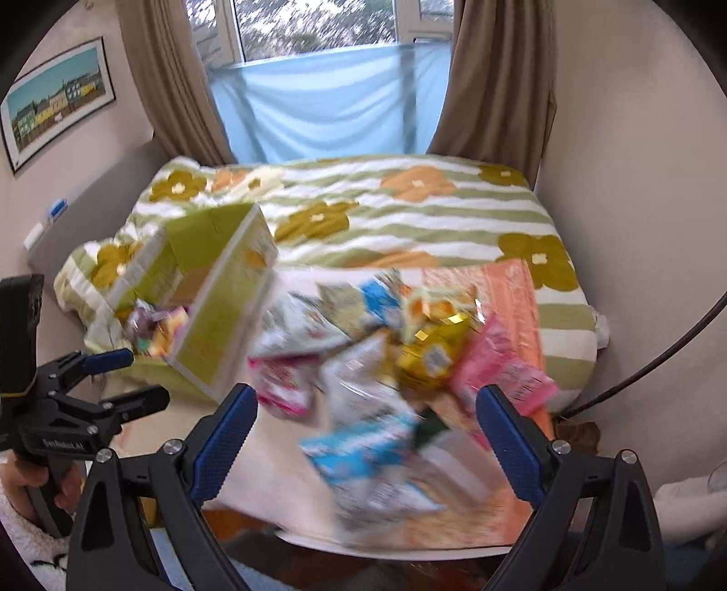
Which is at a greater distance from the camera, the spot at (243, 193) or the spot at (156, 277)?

the spot at (243, 193)

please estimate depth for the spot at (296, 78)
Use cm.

103.7 cm

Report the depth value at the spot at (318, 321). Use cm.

33.9 cm

